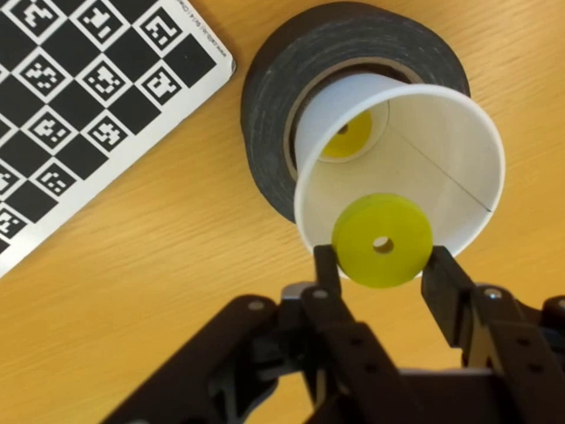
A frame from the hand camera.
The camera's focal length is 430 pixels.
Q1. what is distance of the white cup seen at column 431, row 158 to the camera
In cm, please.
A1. 22.1 cm

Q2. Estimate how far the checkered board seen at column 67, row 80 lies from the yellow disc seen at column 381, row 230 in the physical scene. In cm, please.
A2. 17.7 cm

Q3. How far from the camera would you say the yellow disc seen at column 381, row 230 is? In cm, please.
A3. 14.8 cm

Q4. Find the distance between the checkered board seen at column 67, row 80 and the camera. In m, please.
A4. 0.217 m

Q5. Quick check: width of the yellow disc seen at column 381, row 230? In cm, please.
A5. 3.4 cm

